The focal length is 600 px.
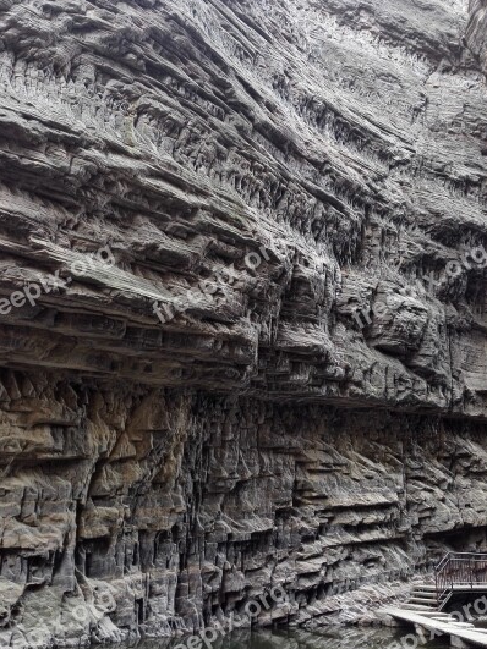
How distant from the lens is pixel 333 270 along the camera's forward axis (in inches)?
636

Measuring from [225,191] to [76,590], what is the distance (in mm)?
8410

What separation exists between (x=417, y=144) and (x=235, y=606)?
54.3ft

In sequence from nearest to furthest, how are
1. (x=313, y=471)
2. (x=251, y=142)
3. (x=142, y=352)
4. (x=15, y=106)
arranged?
(x=15, y=106) < (x=142, y=352) < (x=251, y=142) < (x=313, y=471)

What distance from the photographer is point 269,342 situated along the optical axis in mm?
13713

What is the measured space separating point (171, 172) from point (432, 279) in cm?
1238

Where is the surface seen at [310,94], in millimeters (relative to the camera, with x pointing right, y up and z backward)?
(2024, 6979, -18094)

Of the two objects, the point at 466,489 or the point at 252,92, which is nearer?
the point at 252,92

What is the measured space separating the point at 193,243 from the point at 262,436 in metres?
6.41

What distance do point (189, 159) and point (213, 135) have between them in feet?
3.10

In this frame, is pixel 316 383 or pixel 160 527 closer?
pixel 160 527

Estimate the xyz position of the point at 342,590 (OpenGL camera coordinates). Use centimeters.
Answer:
(262, -710, -1587)

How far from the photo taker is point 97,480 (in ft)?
40.1

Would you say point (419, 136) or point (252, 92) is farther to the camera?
point (419, 136)

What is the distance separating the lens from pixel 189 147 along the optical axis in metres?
12.5

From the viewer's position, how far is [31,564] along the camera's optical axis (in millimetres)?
10740

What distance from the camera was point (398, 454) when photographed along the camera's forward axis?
19.7 meters

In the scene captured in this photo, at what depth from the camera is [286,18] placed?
65.0 feet

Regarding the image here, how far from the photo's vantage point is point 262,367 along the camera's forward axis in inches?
560

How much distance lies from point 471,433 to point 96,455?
15.7 meters

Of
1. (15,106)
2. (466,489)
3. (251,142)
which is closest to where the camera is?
(15,106)

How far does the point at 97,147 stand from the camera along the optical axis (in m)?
10.1

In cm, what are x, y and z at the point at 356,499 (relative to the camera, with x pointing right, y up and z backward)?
(328, -506, -1725)
